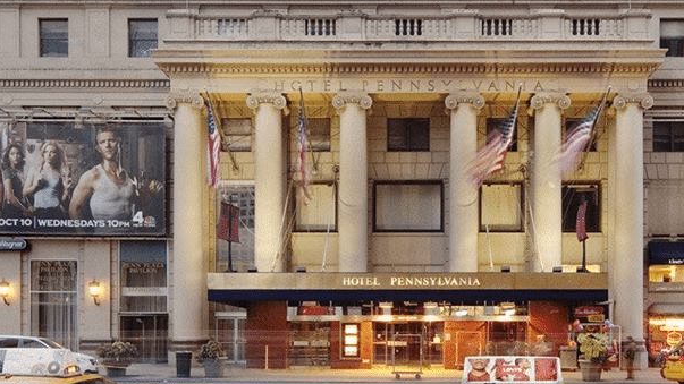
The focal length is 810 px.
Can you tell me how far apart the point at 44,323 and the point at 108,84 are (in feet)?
35.5

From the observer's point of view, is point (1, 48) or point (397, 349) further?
point (1, 48)

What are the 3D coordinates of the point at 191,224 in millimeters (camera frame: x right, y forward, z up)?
(-5876, 32433, -1293)

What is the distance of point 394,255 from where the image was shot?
34.1m

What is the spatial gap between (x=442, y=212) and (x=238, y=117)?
31.4 feet

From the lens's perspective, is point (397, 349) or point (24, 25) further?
point (24, 25)

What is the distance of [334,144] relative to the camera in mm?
34449

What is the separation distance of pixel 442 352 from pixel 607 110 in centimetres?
1186

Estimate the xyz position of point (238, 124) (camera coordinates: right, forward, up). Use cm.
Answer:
(-435, 3500, 289)

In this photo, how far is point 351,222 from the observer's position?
31554 mm

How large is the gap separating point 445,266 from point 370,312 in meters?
4.38

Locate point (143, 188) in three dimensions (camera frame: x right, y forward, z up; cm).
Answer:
(-829, 3493, 14)

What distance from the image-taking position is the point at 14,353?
12788mm

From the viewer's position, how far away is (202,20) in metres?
32.7

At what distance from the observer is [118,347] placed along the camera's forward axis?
29.6 meters

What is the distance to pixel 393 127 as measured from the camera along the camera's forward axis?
114 ft

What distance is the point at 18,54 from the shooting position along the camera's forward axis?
37322 mm

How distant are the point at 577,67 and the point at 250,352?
656 inches

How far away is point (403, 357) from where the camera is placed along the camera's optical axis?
31186 millimetres

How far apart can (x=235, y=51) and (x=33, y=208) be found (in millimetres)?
11303

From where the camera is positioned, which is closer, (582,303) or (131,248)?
(582,303)
